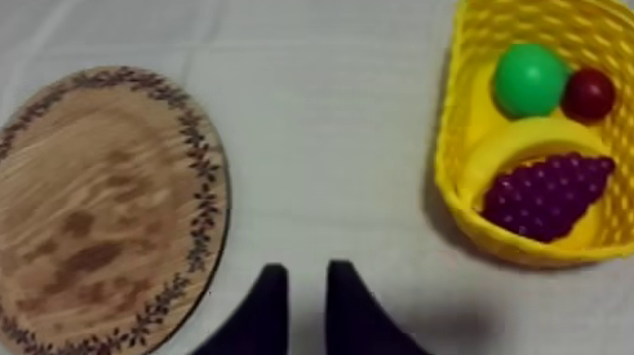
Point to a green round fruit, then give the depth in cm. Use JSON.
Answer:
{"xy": [528, 79], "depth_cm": 38.0}

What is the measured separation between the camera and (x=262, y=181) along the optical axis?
0.430m

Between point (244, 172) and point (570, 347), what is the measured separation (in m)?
0.312

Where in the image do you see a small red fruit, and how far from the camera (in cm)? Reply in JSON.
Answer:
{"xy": [589, 93], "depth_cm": 37.8}

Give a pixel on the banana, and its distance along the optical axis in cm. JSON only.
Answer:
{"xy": [509, 146], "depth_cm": 37.4}

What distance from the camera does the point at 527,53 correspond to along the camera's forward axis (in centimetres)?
38.2

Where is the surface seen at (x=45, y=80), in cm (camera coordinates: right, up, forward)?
(-30.7, 10.8, 50.1)

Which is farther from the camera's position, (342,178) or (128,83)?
(128,83)

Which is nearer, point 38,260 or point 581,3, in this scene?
point 581,3

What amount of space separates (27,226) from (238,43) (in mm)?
282

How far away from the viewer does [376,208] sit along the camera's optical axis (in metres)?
0.410

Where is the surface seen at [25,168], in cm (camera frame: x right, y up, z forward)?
(-30.6, 0.8, 46.2)

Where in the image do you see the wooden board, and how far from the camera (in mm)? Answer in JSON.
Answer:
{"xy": [92, 217], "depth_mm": 435}

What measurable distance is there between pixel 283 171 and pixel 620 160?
0.292 metres

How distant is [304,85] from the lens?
1.504 ft

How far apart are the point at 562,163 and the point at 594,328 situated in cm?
14.0

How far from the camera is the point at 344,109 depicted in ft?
1.462

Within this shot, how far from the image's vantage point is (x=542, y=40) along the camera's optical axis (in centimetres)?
40.5

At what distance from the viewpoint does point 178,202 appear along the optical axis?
42.5 cm

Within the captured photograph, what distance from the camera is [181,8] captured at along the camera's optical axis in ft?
1.672

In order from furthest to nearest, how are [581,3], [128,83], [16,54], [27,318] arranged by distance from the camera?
[16,54], [128,83], [27,318], [581,3]
